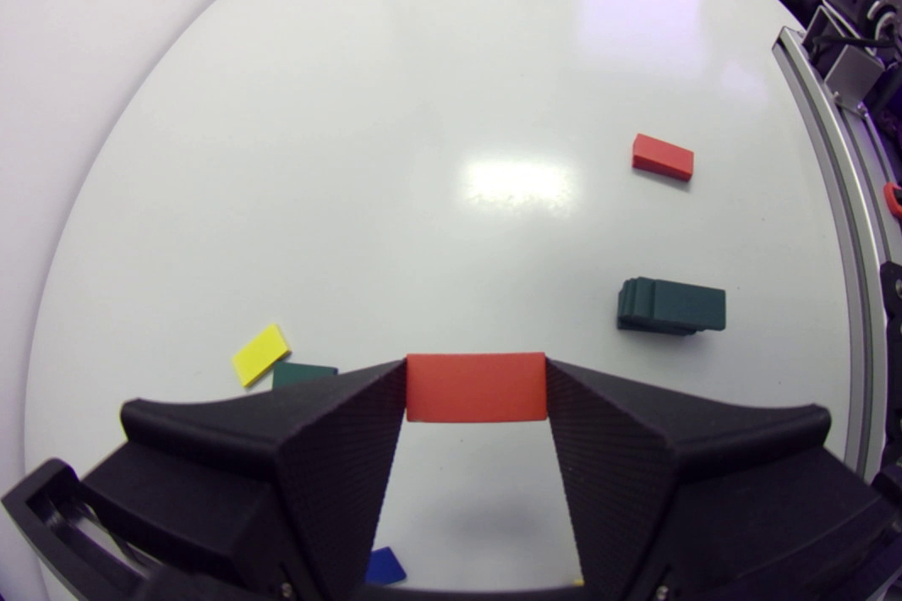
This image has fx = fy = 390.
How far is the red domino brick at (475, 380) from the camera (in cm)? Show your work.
Real size ~ 2.7 cm
Edge pixels: (475, 353), (476, 423)
Size in the image = sqrt((476 - 475)**2 + (423 - 353)**2) = 70 px
Distance from the camera = focal length * real size / size in the image = 390 * 2.7 / 70 = 15.0 cm
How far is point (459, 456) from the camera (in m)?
0.181
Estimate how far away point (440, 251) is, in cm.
22.3
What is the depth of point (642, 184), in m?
0.226
